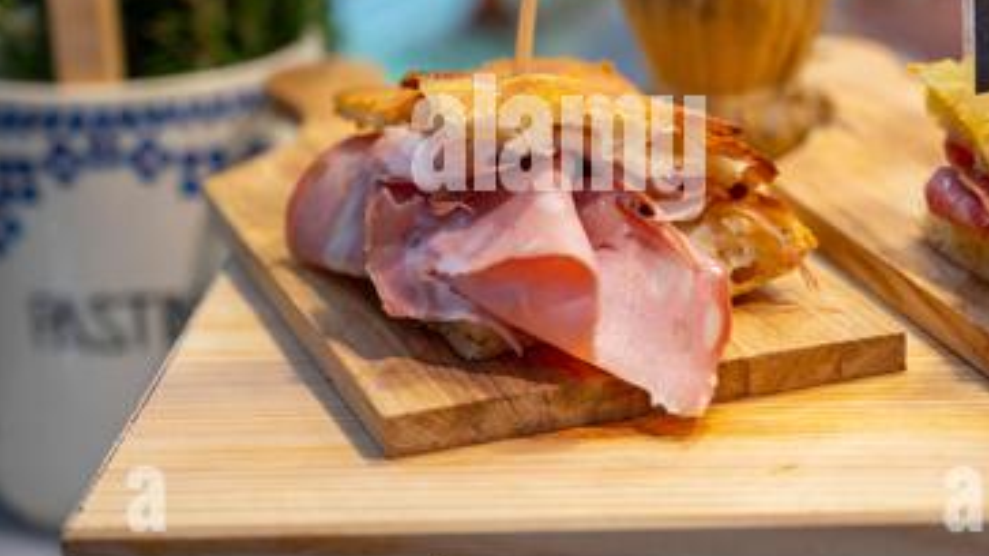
**Estimate the distance that separates the sandwich with ham located at 548,230 and the focaccia bread located at 557,80. (in cm) Leave out the unit.**
5.0

**Give the true size of the focaccia bread located at 557,80 along its longest axis. (in cm) Leave out the unit.**
12.8

**How long is the sandwich with ham located at 548,230 from one end to the other (cm)? Leave out the unit.**
12.6

